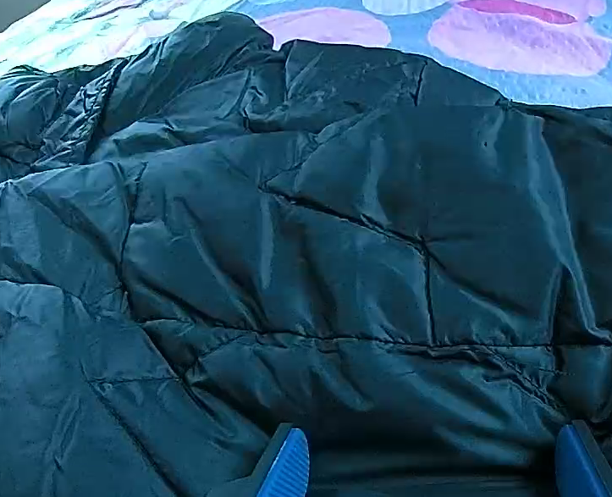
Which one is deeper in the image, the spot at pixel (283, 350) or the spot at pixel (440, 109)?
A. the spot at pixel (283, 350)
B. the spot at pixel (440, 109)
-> B.
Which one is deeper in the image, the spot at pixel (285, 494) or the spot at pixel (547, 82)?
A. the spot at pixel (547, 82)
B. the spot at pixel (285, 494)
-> A.
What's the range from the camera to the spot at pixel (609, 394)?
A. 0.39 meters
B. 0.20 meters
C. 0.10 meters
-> C.
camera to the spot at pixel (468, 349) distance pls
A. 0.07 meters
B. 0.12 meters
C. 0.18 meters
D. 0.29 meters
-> B.
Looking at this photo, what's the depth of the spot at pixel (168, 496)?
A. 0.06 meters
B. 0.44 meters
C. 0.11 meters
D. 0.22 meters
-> C.
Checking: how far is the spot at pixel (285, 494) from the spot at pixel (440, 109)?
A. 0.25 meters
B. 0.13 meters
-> B.
